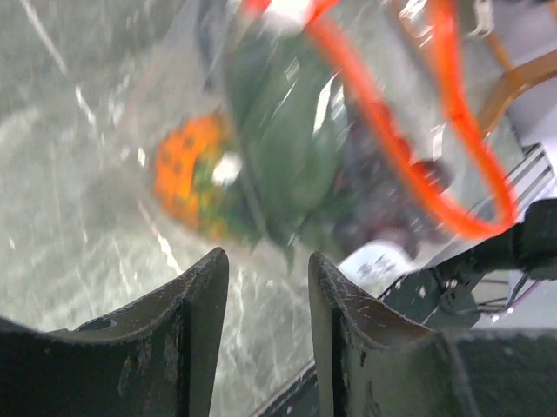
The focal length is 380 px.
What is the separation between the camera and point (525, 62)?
595 millimetres

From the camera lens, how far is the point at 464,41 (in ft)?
1.897

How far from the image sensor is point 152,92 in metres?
0.336

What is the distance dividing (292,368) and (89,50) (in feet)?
1.111

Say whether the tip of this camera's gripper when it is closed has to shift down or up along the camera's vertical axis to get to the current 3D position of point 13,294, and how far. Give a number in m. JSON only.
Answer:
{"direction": "down", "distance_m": 0.042}

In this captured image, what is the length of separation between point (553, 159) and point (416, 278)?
1.381 ft

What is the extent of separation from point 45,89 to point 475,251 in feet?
1.685

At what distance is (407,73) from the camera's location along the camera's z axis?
1.691 feet

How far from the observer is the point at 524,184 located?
0.618 metres

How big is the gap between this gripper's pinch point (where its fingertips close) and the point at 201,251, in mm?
197

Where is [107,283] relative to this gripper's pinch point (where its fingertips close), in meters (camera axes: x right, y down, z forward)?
(-0.130, 0.041, 0.145)

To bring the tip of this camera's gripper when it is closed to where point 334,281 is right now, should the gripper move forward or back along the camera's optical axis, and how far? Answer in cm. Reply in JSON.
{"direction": "back", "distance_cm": 4.5}

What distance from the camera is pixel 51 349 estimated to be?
4.1cm

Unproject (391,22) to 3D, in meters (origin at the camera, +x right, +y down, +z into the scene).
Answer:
(0.153, -0.253, 0.506)

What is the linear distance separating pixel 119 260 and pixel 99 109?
126 millimetres

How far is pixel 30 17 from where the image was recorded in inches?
11.64

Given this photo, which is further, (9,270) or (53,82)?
(53,82)

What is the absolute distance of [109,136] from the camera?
31.2 cm

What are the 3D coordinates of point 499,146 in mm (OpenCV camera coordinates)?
(361, -101, 604)

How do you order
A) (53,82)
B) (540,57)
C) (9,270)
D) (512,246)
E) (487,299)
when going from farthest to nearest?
1. (540,57)
2. (487,299)
3. (512,246)
4. (53,82)
5. (9,270)

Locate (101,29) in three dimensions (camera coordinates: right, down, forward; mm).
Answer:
(-152, -153, 321)

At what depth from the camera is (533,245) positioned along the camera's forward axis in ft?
1.361

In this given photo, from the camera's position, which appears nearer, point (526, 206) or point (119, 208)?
point (119, 208)

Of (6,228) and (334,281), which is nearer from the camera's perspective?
(334,281)

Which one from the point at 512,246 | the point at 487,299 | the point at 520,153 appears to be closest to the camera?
the point at 512,246

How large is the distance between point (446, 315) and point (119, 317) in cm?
47.4

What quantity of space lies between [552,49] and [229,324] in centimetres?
61.7
